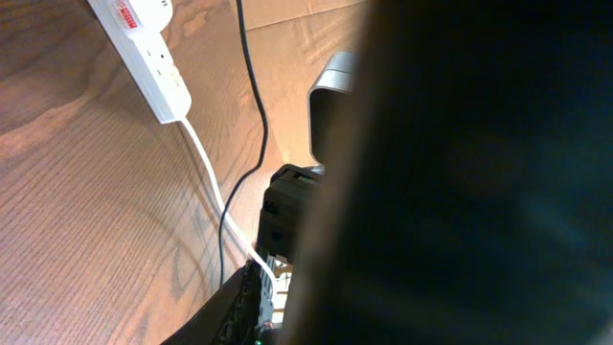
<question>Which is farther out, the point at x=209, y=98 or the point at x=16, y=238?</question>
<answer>point at x=209, y=98</answer>
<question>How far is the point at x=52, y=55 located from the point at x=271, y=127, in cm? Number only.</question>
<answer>63.1</answer>
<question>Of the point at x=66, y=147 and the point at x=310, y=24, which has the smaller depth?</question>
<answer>point at x=66, y=147</answer>
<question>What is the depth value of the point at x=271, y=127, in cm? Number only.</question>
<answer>87.2</answer>
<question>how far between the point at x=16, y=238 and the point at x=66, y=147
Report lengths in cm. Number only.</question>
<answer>7.9</answer>
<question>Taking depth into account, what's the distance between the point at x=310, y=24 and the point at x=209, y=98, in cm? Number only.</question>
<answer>32.6</answer>
